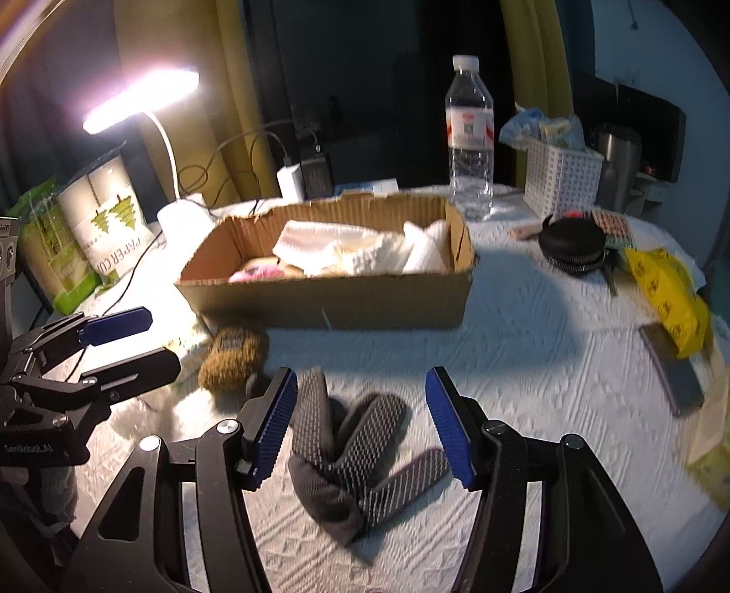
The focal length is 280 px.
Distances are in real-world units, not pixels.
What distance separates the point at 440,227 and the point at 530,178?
24.6 centimetres

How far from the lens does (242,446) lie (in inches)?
2.74

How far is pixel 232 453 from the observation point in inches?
2.58

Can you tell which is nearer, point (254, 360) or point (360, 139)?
point (254, 360)

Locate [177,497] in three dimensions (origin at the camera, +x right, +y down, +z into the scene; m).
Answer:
(-0.053, 0.058, 0.052)

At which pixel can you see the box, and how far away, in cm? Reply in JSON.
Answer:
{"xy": [333, 301], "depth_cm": 21.0}

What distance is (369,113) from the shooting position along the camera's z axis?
0.696 meters

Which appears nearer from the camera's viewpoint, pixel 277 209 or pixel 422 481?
pixel 422 481

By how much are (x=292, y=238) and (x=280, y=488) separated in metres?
0.248

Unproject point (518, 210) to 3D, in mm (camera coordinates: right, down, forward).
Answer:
(242, -133, 366)

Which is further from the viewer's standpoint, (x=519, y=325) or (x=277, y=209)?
(x=277, y=209)

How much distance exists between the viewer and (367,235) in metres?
0.296

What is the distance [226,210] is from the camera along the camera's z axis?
1.608ft

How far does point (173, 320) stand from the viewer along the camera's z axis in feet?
0.915

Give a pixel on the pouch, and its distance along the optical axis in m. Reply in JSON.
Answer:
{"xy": [572, 241], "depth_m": 0.231}

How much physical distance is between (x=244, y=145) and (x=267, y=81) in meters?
0.243

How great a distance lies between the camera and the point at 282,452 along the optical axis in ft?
0.541

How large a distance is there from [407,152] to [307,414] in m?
0.845

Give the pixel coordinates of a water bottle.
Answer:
[469, 137]

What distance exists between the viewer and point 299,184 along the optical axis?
38.8cm
